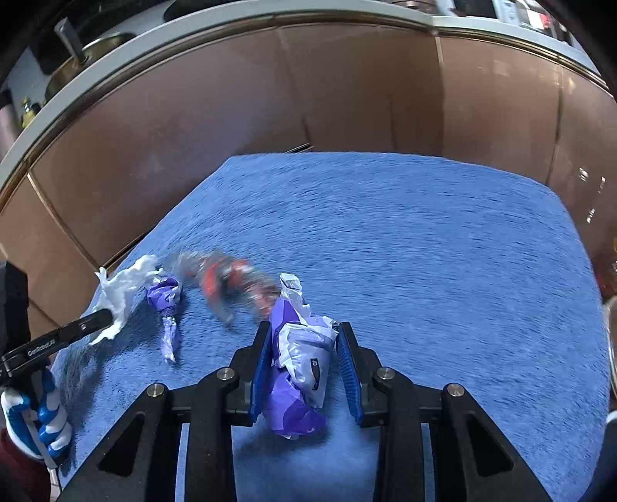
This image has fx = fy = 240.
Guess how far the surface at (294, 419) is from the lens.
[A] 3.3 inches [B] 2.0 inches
[A] 3.3 inches

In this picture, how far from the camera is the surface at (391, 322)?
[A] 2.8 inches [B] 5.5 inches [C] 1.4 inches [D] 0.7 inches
[B] 5.5 inches

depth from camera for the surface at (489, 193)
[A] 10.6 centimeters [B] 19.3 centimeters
[B] 19.3 centimeters

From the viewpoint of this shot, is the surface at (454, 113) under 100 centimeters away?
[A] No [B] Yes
[B] Yes

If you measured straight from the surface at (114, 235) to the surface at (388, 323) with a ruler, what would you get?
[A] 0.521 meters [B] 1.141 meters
[A] 0.521 meters

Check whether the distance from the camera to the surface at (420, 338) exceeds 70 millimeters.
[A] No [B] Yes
[B] Yes

